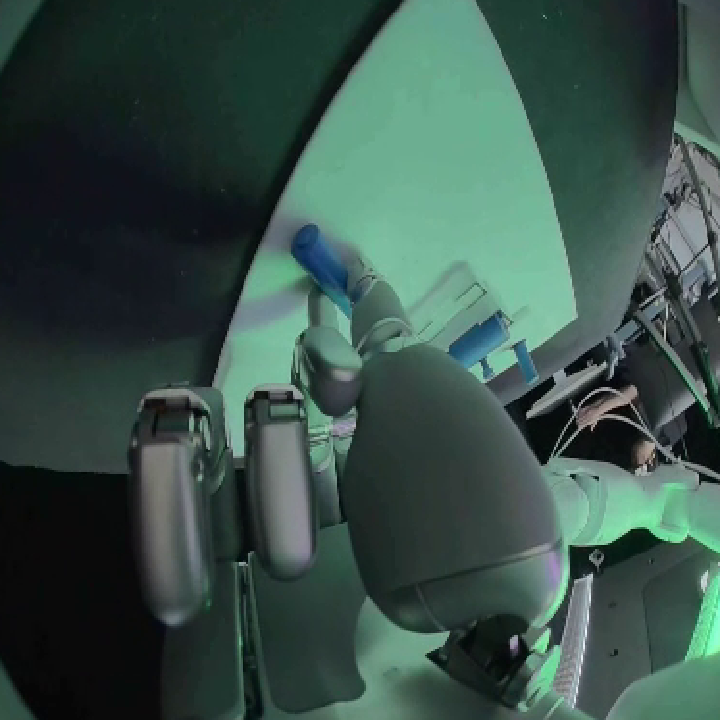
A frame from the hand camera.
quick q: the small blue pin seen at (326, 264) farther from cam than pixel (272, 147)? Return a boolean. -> True
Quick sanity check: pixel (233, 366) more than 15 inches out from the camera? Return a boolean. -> False
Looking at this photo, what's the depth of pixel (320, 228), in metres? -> Around 0.110 metres.
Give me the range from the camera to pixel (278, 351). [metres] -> The depth is 0.168 metres.
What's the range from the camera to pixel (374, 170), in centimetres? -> The depth is 9.6 centimetres.
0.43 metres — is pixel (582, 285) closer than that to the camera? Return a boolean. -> True
